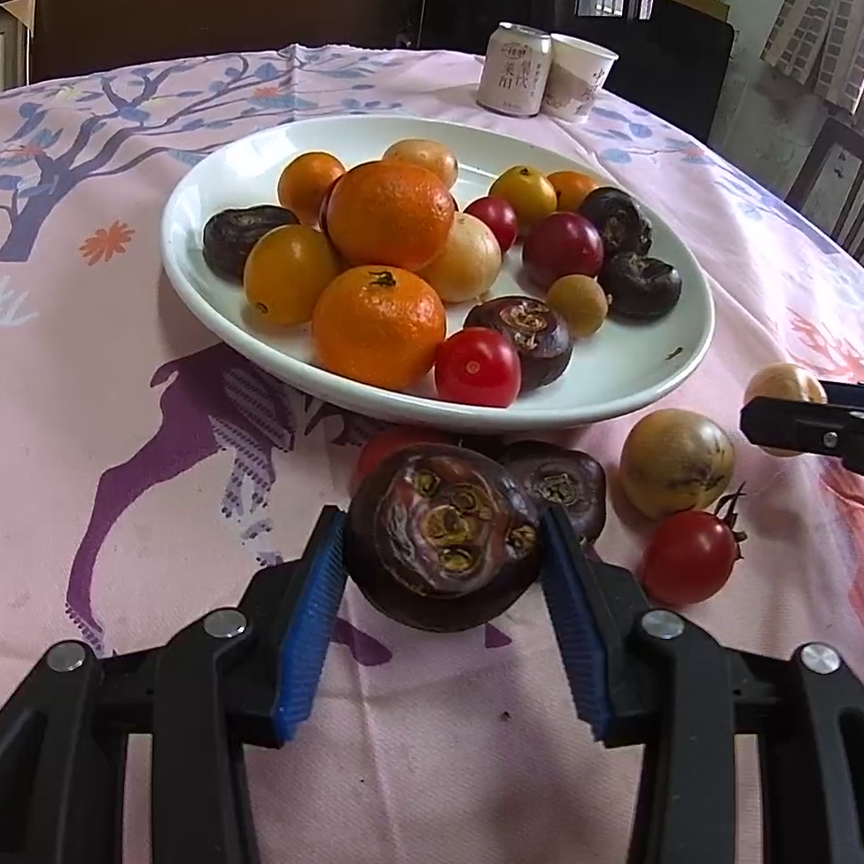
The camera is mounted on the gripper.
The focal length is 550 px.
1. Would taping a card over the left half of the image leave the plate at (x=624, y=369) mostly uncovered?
Yes.
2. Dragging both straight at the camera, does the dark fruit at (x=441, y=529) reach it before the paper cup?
Yes.
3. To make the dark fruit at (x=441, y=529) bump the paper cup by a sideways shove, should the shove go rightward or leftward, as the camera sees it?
Rightward.
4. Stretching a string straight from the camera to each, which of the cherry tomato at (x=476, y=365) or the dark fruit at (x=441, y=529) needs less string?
The dark fruit.
